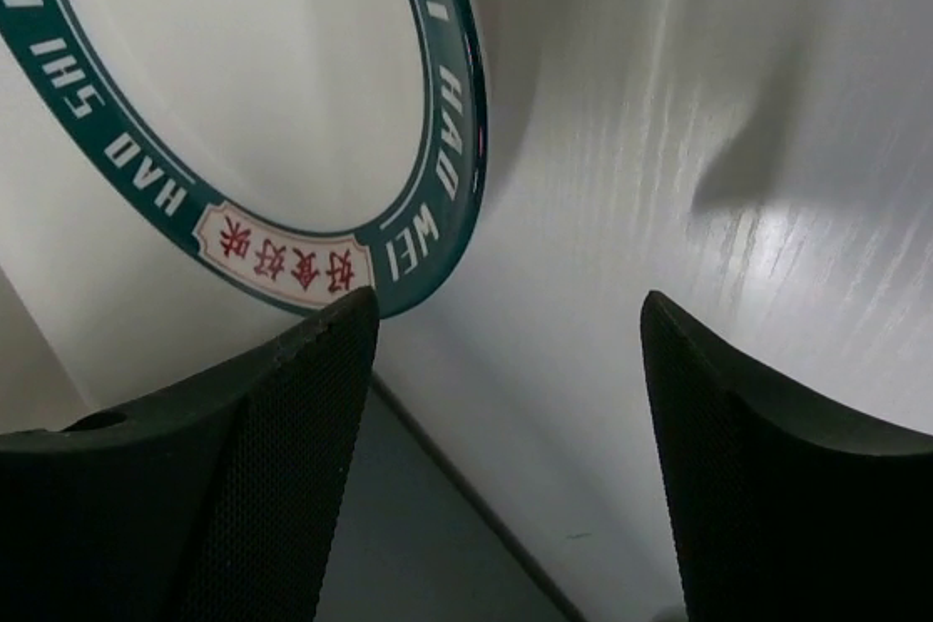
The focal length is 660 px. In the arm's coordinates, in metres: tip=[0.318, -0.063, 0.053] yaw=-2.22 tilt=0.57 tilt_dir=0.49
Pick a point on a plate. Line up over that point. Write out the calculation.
Plate: pixel (234, 7)
Where the gripper would land: (582, 221)
Offset right in the picture ≈ -0.111 m
Offset up in the picture ≈ 0.041 m
Picture right, in the arm's axes = (cos(yaw), sin(yaw)) = (cos(-2.22), sin(-2.22)) = (-0.605, -0.797)
Picture up, in the arm's axes = (-sin(yaw), cos(yaw)) = (0.797, -0.605)
Move = offset right × picture right + offset up × picture up = -0.111 × (-0.605, -0.797) + 0.041 × (0.797, -0.605) = (0.100, 0.064) m
Target = tip + move = (0.318, -0.063) + (0.100, 0.064) = (0.418, 0.001) m
Length of the move = √(0.100² + 0.064²) = 0.119 m
Lined up before the move (within 0.02 m)? 0.119 ≥ 0.02, so no
